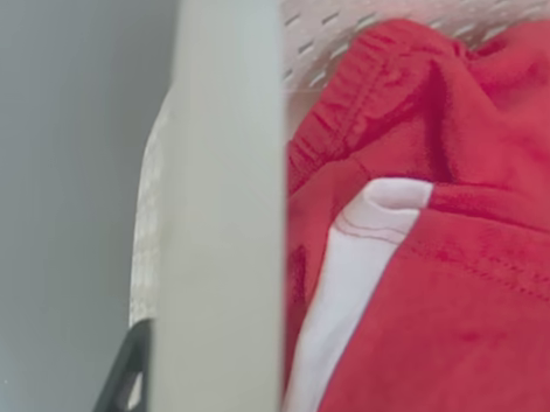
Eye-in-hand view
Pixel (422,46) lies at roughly 18.4 cm from the camera.
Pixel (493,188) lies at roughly 18.8 cm from the camera.
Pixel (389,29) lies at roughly 18.1 cm from the camera.
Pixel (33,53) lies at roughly 29.9 cm from the camera.
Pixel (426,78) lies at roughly 18.7 cm from the camera.
